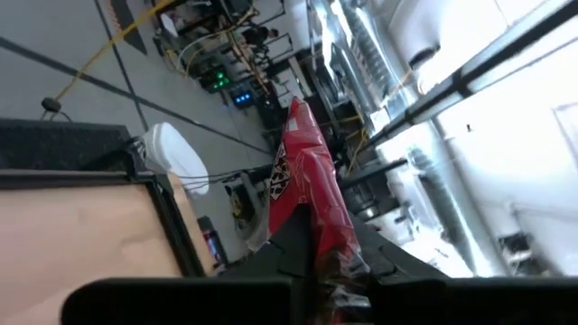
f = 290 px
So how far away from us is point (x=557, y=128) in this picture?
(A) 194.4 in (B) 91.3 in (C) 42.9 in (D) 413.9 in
B
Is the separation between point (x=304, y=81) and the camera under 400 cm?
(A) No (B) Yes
A
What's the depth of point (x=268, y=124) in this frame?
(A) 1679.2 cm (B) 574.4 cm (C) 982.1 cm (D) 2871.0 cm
B
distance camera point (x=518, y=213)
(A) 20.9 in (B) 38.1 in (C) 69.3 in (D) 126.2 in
D
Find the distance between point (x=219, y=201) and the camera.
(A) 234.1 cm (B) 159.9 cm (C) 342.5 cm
C
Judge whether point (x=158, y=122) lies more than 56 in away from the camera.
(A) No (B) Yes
B
